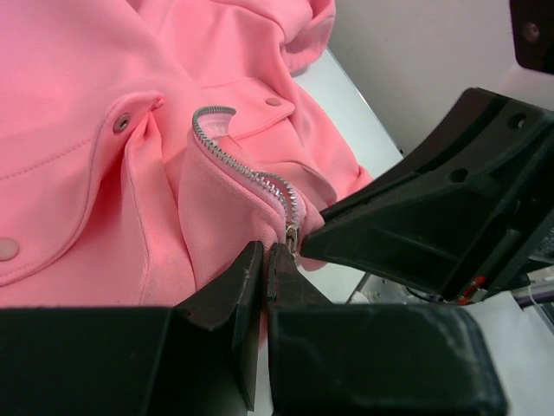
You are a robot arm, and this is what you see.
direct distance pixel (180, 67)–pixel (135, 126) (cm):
10
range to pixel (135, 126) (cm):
23
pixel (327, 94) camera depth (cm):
56
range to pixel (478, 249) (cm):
18
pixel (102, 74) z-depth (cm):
28
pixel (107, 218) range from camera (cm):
24
